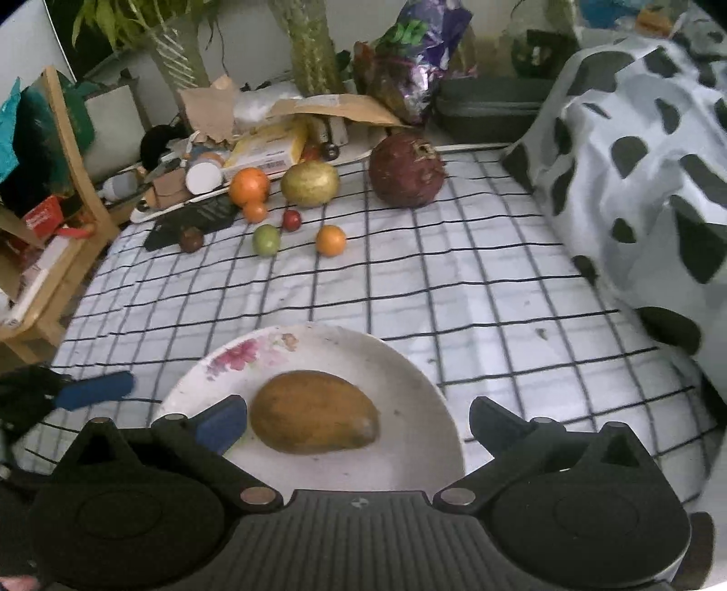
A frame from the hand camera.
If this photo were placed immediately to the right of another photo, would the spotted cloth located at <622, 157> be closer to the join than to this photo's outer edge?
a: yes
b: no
b

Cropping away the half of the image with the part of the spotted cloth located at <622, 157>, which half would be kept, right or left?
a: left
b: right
a

